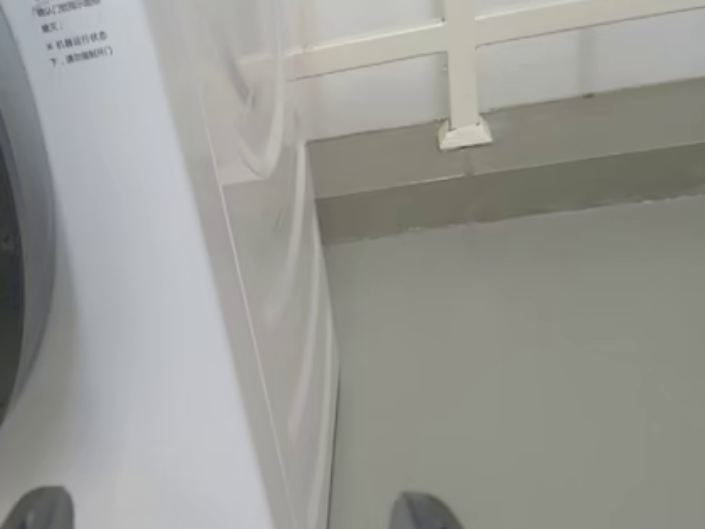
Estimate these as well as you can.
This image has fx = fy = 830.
(1) Measure how far the spot at pixel (242,180) and the spot at pixel (346,454) are from each other.
A: 8.1 inches B: 15.6 inches
Solution: B
(2) distance camera the spot at pixel (678,9)
A: 46.9 inches B: 26.4 inches
Solution: A
(3) So which is further, the spot at pixel (116,207) or the spot at pixel (242,180)?
A: the spot at pixel (242,180) B: the spot at pixel (116,207)
Solution: A
(4) camera to the spot at pixel (351,383) distance pls
A: 35.2 inches B: 9.1 inches C: 17.9 inches D: 69.2 inches
Solution: A
